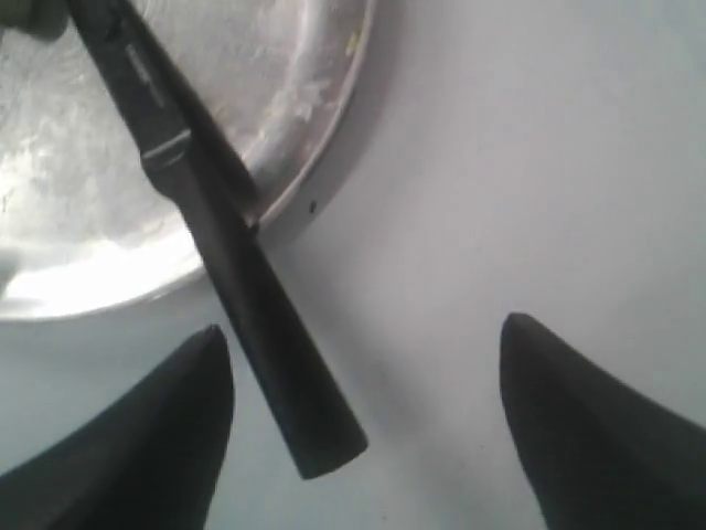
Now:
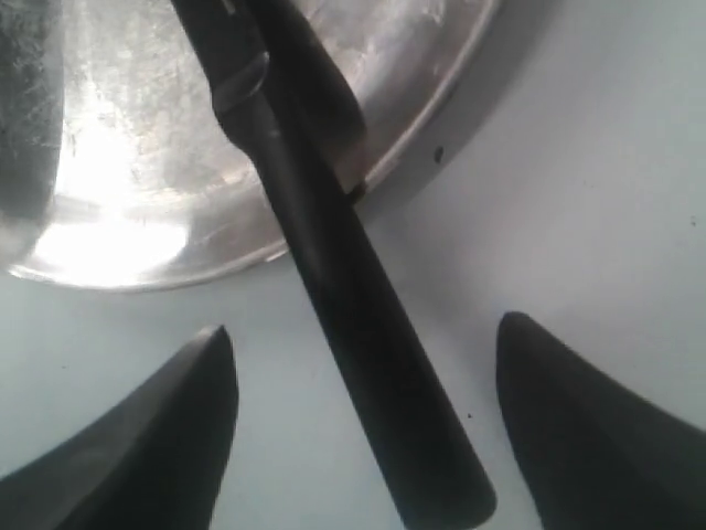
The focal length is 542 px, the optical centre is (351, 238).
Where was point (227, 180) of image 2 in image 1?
[145, 229]
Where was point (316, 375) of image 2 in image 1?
hidden
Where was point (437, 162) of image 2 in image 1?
[311, 213]
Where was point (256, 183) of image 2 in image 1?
[174, 227]
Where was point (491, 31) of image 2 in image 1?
[345, 126]
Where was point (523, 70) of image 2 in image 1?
[367, 151]
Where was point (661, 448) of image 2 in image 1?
on the gripper
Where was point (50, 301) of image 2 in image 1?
out of view
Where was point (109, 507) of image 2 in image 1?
on the gripper
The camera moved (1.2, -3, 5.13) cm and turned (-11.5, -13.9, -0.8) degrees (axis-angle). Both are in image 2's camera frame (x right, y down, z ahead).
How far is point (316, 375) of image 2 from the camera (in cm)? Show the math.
Match in image 1: hidden, so can't triangulate
Depth by eye: about 16.7 cm
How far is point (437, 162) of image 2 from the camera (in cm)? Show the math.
Match in image 1: (311, 213)
Lens distortion: small
With the camera's turn undone = (311, 213) rotated by (11.5, 13.9, 0.8) degrees = (446, 100)
Parallax in y = 100 - 162 = -62 px
Pixels from centre = 100 - 238 = -138 px
Depth = (focal length * move down - pixels from centre * move ahead) / parallax = (542 * (-3) - (-138) * 5.13) / (-62) = (-1626 - (-707.94)) / (-62) = -918.06 / (-62) = 14.8 cm
